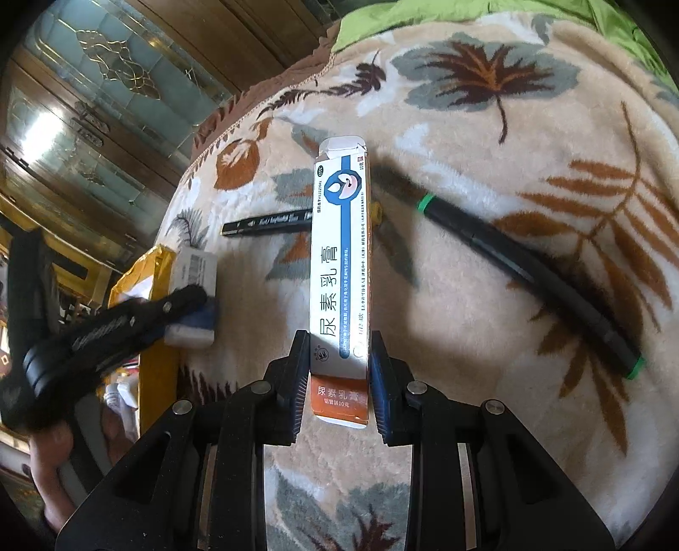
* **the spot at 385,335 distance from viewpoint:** 5.0 in.
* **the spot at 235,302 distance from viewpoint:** 7.6 in.
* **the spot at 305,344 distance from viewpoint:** 4.4 in.
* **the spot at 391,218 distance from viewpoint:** 6.0 in.
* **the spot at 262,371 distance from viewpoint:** 6.2 in.
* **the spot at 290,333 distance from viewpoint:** 6.2 in.
